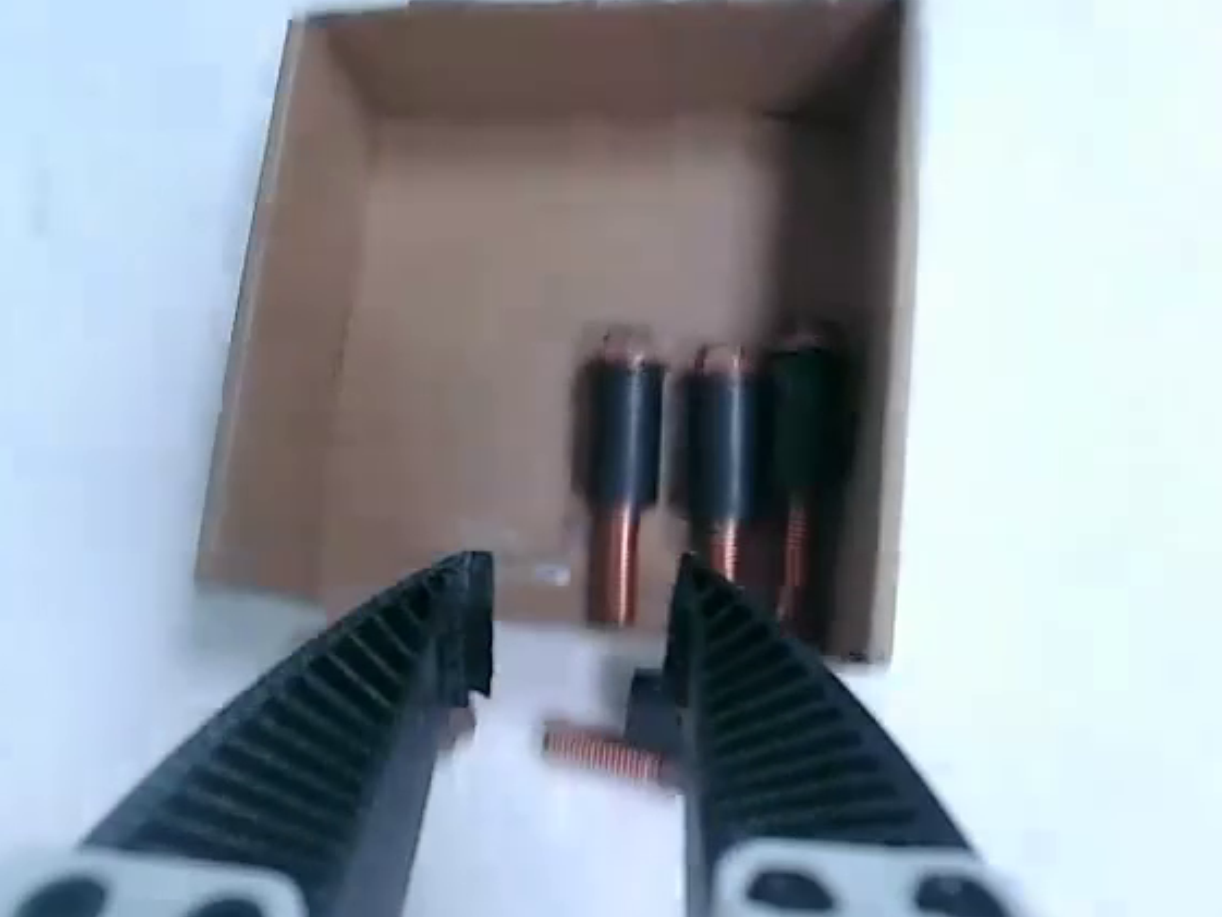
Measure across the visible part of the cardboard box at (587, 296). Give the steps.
Physical size ~ 15.3 cm
Opposite edges: (248, 263), (906, 328)
Apparent size = sqrt((906 - 248)**2 + (328 - 263)**2) = 661 px
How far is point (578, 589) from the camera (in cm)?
25.1
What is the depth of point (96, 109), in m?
0.324
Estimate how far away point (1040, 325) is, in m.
0.243
